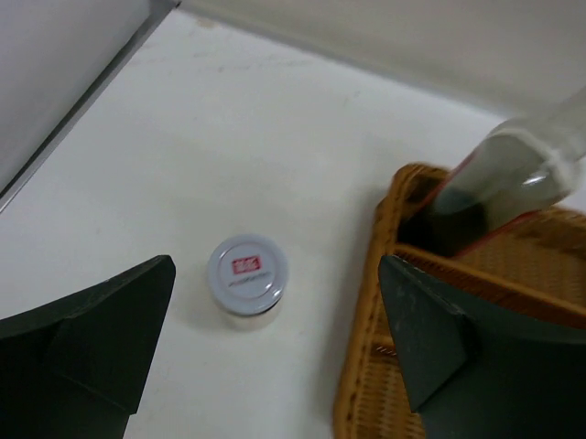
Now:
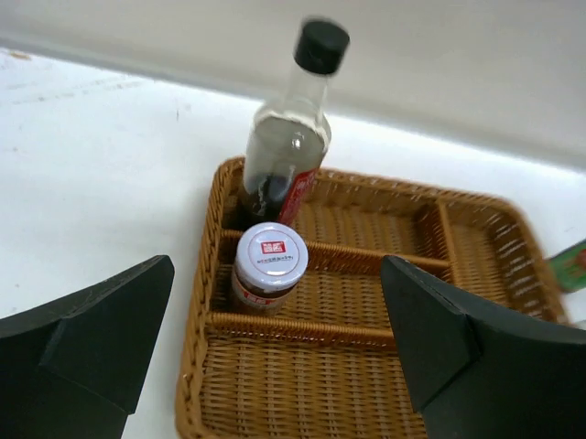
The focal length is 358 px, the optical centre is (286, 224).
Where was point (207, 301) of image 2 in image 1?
[375, 317]
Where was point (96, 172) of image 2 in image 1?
[264, 152]
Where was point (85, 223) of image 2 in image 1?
[250, 203]
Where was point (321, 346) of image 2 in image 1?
hidden
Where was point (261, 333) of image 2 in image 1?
hidden
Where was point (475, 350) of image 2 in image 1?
on the gripper
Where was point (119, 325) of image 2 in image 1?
on the gripper
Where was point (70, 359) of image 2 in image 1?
on the gripper
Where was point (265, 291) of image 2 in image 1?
hidden
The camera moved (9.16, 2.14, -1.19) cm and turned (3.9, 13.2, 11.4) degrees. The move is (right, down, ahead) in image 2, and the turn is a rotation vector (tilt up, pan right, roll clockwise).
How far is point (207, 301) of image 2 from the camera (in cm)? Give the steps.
Same point in image 1: (375, 317)
Lens distortion: small
With the camera's turn undone = (375, 317) rotated by (-3.9, -13.2, -11.4) degrees = (311, 328)
Shift in x = 311 - 207 = 104 px
Pixels from centre = 311 - 286 = 25 px
Depth = (focal length * move right - pixels from centre * move ahead) / shift = (358 * 9.16 - 25 * (-1.19)) / 104 = (3279.28 - (-29.75)) / 104 = 3309.03 / 104 = 31.8 cm
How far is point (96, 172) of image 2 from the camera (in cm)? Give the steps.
Same point in image 1: (264, 152)
Lens distortion: small
With the camera's turn undone = (264, 152) rotated by (-3.9, -13.2, -11.4) degrees = (168, 189)
Shift in x = 168 - 96 = 72 px
Pixels from centre = 168 - 286 = -118 px
Depth = (focal length * move right - pixels from centre * move ahead) / shift = (358 * 9.16 - (-118) * (-1.19)) / 72 = (3279.28 - 140.42) / 72 = 3138.86 / 72 = 43.6 cm
